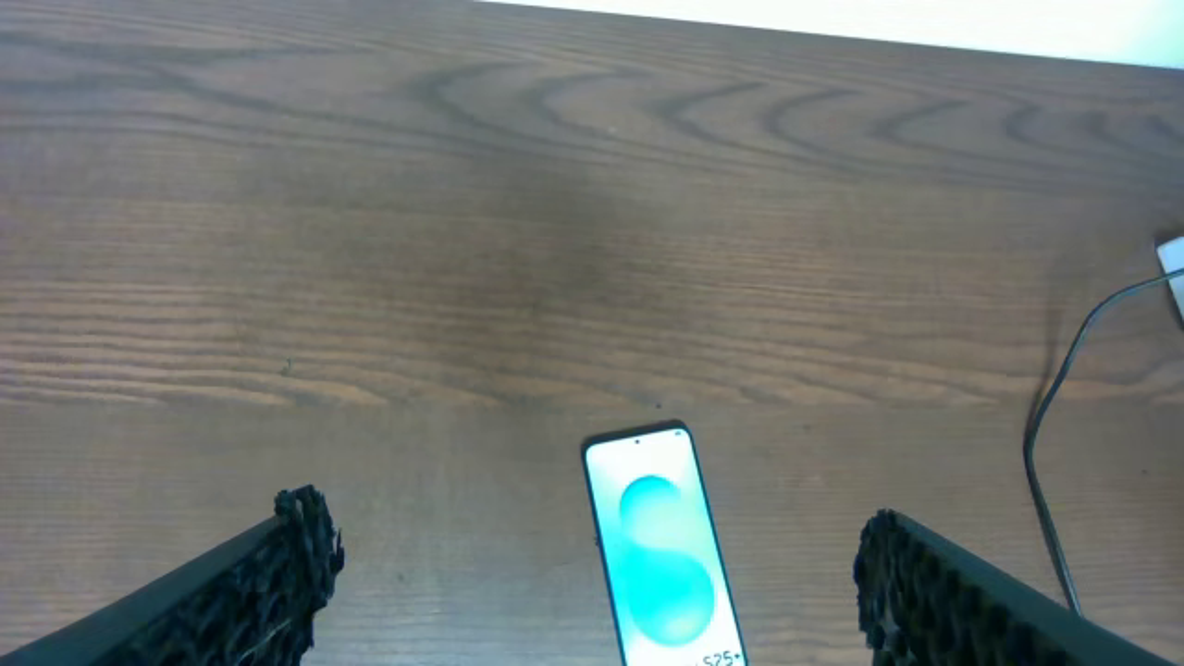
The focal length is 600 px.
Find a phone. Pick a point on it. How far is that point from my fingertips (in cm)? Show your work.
Where the fingertips would meet: at (590, 545), depth ~ 9.5 cm
Phone: at (652, 511), depth ~ 38.6 cm
Forward = object depth - fingertip depth = 38.6 - 9.5 = 29.1 cm
Right of the fingertips ~ 3.6 cm
Down from the fingertips ~ 8.1 cm
Straight-line distance = sqrt(forward**2 + right**2 + down**2) = sqrt(29.1**2 + 3.6**2 + 8.1**2) = 30.4 cm
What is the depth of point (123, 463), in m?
0.358
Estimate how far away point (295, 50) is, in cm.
47.0
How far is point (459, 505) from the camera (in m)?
0.378
